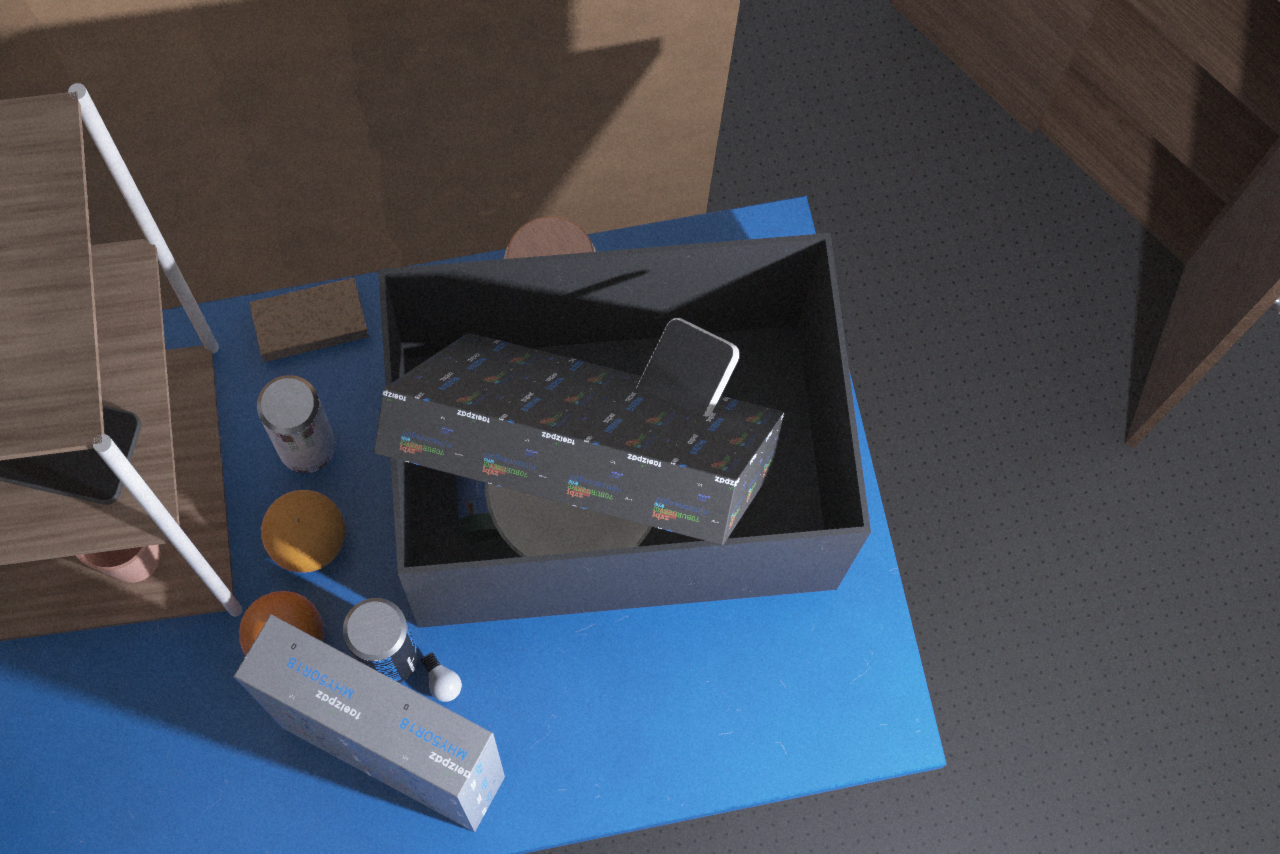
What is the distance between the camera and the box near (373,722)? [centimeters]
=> 151 cm
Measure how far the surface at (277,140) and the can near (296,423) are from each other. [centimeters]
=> 63 cm
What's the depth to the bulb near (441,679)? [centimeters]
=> 176 cm
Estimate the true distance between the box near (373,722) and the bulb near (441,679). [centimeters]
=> 26 cm
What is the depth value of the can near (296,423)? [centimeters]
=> 171 cm
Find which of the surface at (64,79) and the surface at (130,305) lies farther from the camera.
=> The surface at (64,79)
